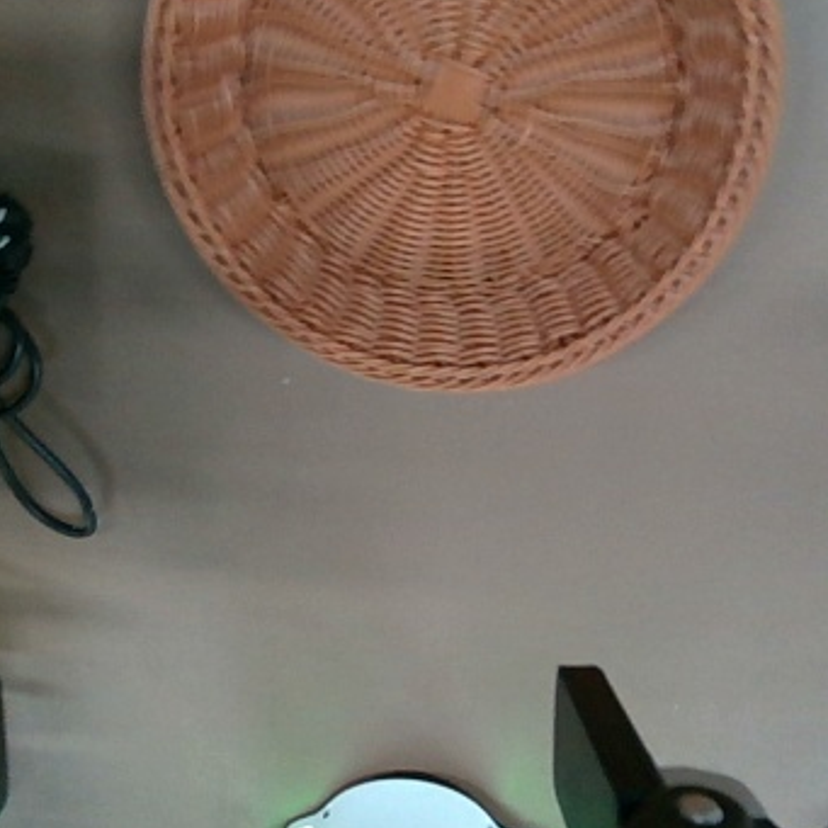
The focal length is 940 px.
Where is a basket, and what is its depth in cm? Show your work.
Location: (464, 25)
Endpoints: (144, 80), (778, 80)
Apparent span = 778 − 144 = 634 px
Real span ≈ 29.1 cm
Distance = focal length × real span / apparent span = 940 × 29.1 / 634 = 43.1 cm
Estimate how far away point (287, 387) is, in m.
0.573
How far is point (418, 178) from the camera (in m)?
0.496
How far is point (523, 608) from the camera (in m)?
0.630
